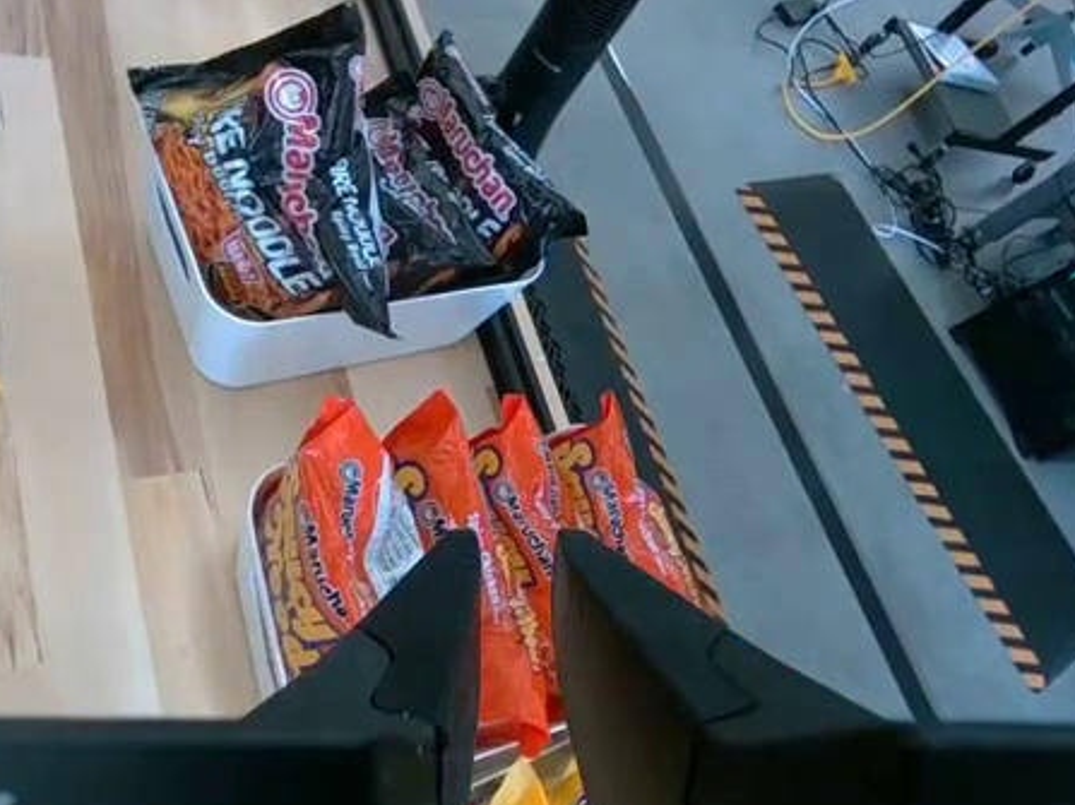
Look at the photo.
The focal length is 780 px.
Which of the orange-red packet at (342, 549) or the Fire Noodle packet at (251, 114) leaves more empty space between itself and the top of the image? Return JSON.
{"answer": "the orange-red packet"}
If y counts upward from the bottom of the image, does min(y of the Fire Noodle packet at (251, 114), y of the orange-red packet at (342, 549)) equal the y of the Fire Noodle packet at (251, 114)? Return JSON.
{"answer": "no"}
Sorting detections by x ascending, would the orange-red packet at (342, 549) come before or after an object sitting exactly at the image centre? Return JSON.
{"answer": "before"}
